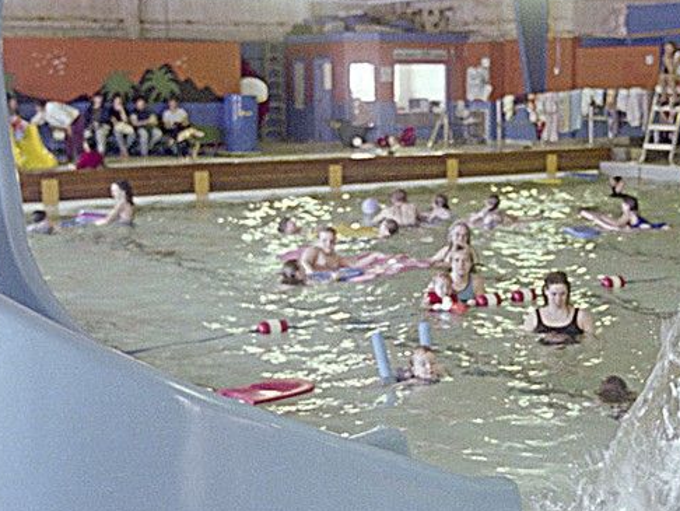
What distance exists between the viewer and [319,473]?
11.7 ft

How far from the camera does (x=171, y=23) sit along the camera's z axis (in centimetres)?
2853

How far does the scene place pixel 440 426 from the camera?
7.43m

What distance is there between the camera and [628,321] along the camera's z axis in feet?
33.4

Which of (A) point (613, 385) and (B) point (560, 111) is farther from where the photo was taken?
(B) point (560, 111)

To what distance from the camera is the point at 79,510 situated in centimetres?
361

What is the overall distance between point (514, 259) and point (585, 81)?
49.1 feet

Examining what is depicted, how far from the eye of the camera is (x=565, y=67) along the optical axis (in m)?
27.8

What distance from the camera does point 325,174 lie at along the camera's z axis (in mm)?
20779

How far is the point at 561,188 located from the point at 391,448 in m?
16.7

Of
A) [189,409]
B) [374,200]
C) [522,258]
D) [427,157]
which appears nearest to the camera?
[189,409]

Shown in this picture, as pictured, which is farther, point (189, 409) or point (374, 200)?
point (374, 200)

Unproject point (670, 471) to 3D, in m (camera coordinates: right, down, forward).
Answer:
(1.64, 1.07, 6.37)

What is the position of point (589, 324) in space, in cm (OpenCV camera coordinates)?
(185, 51, 957)

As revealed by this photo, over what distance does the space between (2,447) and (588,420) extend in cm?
442

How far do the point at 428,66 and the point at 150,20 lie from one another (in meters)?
6.32

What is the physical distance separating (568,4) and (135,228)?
1542 centimetres

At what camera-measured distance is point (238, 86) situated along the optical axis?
2824cm

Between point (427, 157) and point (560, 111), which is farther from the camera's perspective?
point (560, 111)

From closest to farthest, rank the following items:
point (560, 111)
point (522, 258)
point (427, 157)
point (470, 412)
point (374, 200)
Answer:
1. point (470, 412)
2. point (522, 258)
3. point (374, 200)
4. point (427, 157)
5. point (560, 111)

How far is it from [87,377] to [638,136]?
23522 mm

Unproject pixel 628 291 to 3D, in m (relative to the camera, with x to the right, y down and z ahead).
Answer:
(2.56, 0.32, 11.44)

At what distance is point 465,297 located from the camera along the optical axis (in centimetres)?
1091
